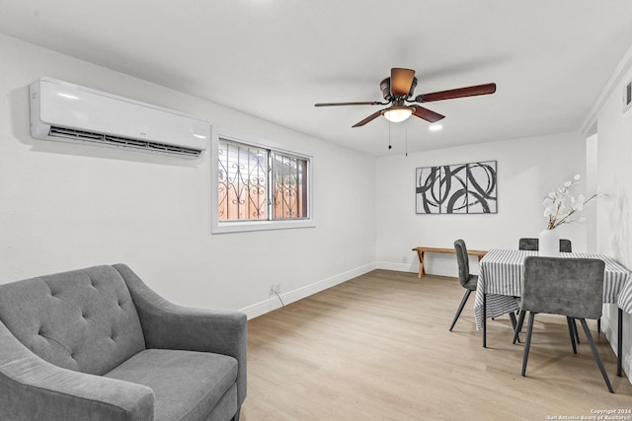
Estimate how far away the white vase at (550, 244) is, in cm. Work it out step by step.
Endpoints: (549, 229), (549, 256)
Physical span ≈ 24.5 cm
Span in the image = 256 − 229 = 27 px
Focal length ≈ 330 px
Distance from the camera = focal length × physical span / span in the image = 330 × 24.5 / 27 = 299.4 cm
